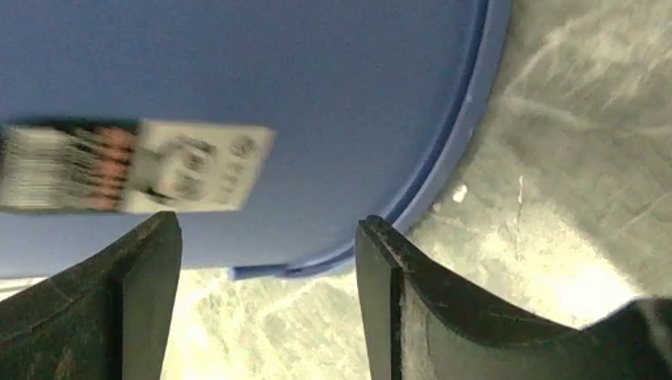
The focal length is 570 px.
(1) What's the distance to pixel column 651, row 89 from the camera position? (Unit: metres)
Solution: 0.142 m or so.
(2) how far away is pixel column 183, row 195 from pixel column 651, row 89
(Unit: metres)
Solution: About 0.121 m, straight-line.
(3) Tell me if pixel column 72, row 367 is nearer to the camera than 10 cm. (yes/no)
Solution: yes
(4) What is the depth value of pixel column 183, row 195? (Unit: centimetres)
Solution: Estimated at 15.1 cm.
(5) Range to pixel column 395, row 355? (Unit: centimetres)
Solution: It's 9.1 cm away.
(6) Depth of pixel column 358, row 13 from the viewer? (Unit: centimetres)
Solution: It's 14.5 cm away.
